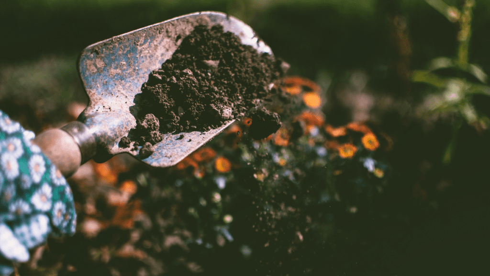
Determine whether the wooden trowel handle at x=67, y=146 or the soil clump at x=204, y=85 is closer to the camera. The wooden trowel handle, it seems.
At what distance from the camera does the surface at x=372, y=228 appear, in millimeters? Estimated at 332 millimeters.
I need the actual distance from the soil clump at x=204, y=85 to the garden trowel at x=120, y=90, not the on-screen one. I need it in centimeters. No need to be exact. My estimate is 7 centimeters.
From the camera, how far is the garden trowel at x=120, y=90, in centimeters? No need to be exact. The depth is 29 centimeters.
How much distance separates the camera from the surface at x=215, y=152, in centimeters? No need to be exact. Approximately 35 centimeters.
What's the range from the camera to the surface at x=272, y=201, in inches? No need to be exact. It's roughly 12 inches from the lens.
